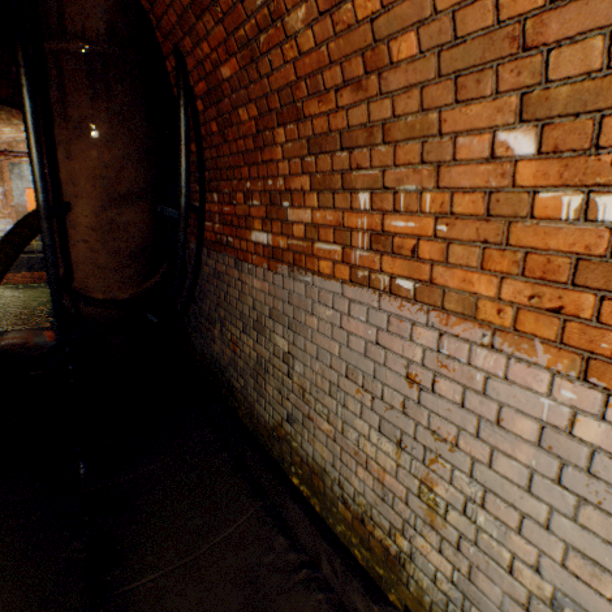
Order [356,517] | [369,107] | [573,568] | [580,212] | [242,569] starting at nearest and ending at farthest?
[580,212] → [573,568] → [369,107] → [356,517] → [242,569]

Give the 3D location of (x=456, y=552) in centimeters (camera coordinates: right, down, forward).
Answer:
(65, 108, 179)

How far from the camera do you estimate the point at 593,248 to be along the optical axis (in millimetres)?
1230

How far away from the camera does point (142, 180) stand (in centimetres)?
345

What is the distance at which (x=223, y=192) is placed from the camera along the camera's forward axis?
367cm

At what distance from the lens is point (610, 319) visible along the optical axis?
1.21 m

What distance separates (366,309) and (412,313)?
321mm

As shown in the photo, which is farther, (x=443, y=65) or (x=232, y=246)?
(x=232, y=246)

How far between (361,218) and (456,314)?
2.31ft

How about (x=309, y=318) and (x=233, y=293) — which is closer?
(x=309, y=318)

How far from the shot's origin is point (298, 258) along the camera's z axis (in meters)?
2.69

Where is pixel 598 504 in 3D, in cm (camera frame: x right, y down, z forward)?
(88, 61, 129)

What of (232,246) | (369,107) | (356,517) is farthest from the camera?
(232,246)

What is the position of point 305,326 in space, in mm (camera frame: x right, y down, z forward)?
(-11, 139, 2729)

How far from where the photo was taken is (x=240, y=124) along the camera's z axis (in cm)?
302

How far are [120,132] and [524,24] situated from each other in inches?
113

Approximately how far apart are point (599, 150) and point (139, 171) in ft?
10.4

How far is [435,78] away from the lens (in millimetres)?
1558

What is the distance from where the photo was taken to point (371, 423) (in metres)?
2.22

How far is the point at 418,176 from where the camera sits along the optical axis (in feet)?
5.68

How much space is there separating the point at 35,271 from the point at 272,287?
18679 millimetres

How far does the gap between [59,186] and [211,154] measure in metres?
1.28

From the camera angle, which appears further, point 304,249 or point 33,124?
point 33,124
